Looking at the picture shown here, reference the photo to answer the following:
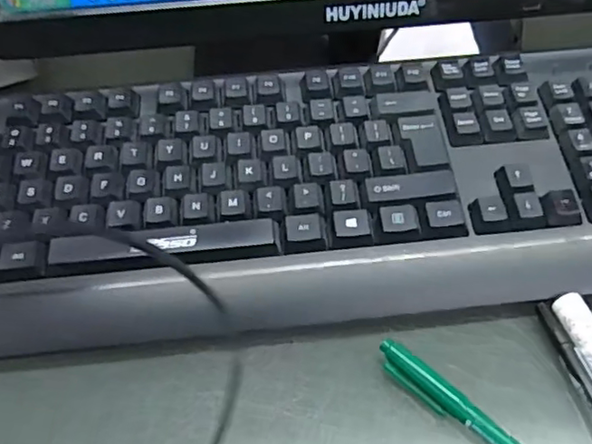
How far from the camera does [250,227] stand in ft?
1.027

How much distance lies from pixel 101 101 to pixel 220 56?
0.353 feet

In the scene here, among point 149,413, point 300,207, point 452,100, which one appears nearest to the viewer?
point 149,413

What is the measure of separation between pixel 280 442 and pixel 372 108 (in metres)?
0.187

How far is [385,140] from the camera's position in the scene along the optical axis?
0.337m

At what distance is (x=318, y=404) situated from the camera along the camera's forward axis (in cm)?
28.1

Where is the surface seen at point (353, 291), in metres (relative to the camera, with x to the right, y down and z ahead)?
(0.029, 0.035, 0.305)

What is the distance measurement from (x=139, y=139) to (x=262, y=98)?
2.87 inches

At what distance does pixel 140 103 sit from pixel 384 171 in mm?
149

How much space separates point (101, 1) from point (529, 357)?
11.55 inches

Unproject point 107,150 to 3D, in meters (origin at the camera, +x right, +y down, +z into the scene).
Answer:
(-0.103, -0.039, 0.343)

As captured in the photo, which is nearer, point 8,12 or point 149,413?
point 149,413

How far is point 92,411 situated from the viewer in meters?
0.287

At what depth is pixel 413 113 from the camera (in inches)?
13.64

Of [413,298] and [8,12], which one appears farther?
[8,12]

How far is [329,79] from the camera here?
0.363 meters

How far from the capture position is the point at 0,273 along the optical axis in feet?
1.016

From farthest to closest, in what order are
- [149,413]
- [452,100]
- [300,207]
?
[452,100] > [300,207] > [149,413]

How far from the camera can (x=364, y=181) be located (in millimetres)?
323

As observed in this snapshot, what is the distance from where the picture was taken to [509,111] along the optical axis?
1.134ft

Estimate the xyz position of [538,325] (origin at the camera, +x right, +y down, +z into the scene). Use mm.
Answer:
(121, 52, 299)

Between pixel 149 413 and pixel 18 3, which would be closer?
pixel 149 413
